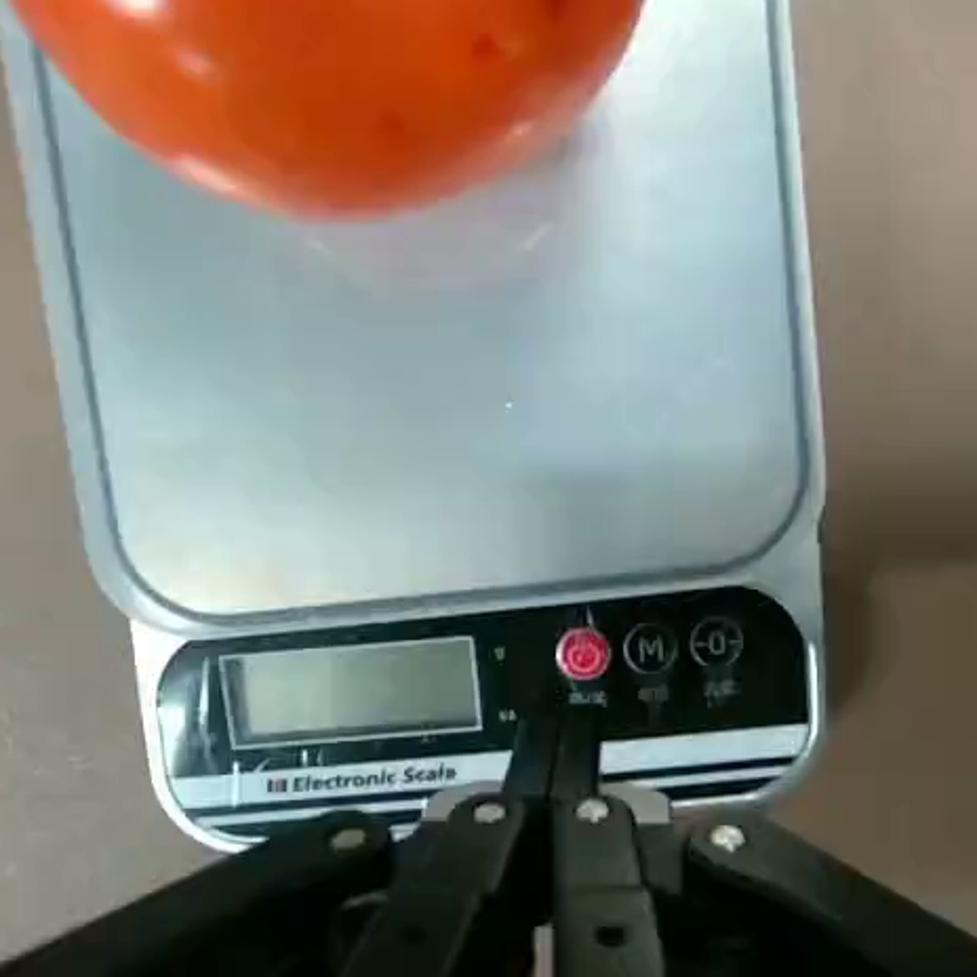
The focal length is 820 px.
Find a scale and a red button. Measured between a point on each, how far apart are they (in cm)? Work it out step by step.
Scale: pixel (460, 432), depth ≈ 15.8 cm
Red button: pixel (582, 655), depth ≈ 17.9 cm
Gap in the image plane ≈ 5.3 cm
Depth gap = 17.9 - 15.8 = 2.1 cm
Distance = √(gap in the image plane² + depth gap²) = √(5.3² + 2.1²) = 5.7 cm
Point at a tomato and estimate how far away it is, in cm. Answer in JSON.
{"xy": [333, 72], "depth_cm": 9.5}
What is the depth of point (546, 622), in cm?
17.9
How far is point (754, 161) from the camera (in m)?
0.156
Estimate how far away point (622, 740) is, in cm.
18.1
